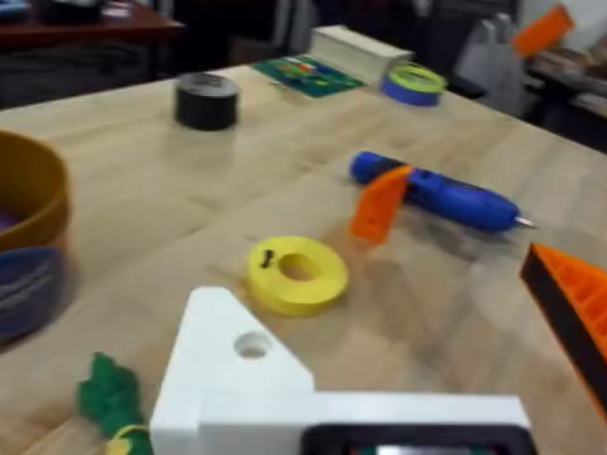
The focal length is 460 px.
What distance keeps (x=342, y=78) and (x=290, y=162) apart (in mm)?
387

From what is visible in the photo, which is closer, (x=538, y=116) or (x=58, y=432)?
(x=58, y=432)

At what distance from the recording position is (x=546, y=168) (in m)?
0.738

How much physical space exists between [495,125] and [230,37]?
2.033 meters

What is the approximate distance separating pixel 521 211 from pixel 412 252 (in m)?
0.216

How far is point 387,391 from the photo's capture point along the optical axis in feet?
1.110

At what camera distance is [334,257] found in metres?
0.426

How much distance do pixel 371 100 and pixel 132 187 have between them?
50.8 cm

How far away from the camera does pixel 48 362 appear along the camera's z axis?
12.09 inches

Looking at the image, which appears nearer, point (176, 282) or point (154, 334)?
point (154, 334)

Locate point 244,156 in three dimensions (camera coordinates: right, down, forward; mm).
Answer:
(-74, -91, 587)

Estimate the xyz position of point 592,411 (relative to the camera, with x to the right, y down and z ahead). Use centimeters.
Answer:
(22.7, 14.4, 35.6)

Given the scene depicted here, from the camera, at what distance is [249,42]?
255.9 centimetres

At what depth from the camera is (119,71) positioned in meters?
3.238

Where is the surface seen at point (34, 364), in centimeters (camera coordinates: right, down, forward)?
(-17.6, 9.0, 30.5)

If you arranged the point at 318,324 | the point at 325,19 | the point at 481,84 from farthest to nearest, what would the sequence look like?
the point at 325,19 > the point at 481,84 > the point at 318,324

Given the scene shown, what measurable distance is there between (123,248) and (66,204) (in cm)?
11.5

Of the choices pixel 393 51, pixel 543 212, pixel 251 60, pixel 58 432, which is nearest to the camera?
pixel 58 432

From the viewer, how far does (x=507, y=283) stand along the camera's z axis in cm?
47.0

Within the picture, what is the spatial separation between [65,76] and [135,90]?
273.5cm

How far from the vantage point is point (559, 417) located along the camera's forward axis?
0.345 meters

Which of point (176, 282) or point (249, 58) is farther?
point (249, 58)

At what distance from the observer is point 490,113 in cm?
91.6
